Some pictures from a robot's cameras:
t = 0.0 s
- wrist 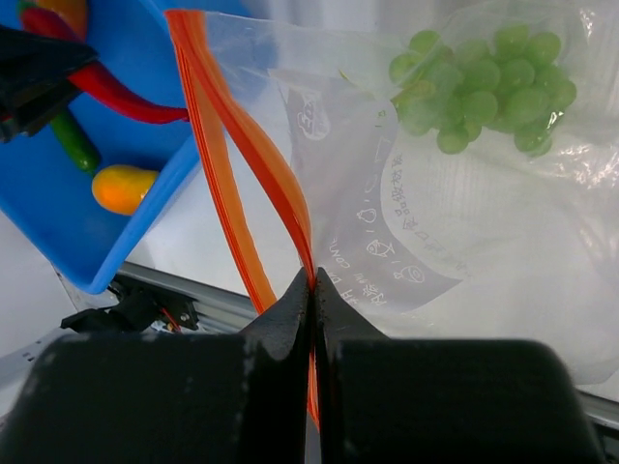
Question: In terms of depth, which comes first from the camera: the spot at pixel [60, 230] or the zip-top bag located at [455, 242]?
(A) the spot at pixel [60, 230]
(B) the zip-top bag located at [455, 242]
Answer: (B)

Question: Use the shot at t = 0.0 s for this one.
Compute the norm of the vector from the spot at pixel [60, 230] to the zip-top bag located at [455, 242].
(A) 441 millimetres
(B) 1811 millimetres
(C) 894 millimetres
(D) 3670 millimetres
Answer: (A)

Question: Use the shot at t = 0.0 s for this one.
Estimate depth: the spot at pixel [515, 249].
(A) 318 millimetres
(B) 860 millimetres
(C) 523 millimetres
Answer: (A)

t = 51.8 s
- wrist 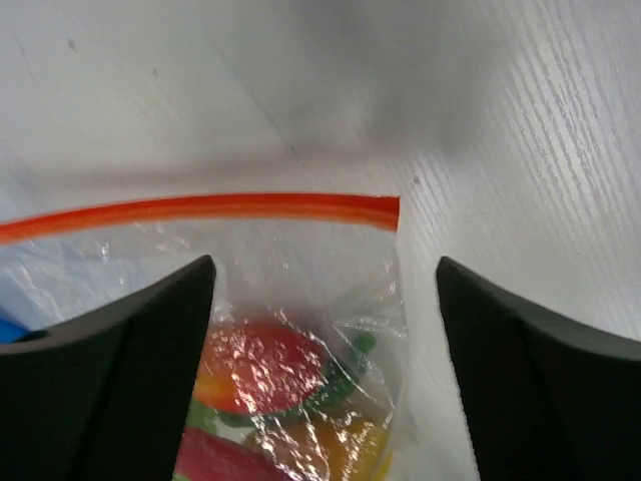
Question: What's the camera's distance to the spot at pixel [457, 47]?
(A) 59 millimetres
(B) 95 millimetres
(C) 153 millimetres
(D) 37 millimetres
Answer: (C)

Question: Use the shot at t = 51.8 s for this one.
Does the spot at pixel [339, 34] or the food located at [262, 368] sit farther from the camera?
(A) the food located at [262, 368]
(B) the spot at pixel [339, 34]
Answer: (A)

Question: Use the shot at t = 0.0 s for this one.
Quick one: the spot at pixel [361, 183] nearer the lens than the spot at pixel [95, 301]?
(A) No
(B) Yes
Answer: (B)

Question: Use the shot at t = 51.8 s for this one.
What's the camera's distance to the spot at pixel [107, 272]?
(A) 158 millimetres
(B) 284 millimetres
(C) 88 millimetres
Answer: (B)

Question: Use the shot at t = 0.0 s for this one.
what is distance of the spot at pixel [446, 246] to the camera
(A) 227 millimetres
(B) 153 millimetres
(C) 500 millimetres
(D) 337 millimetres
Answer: (D)

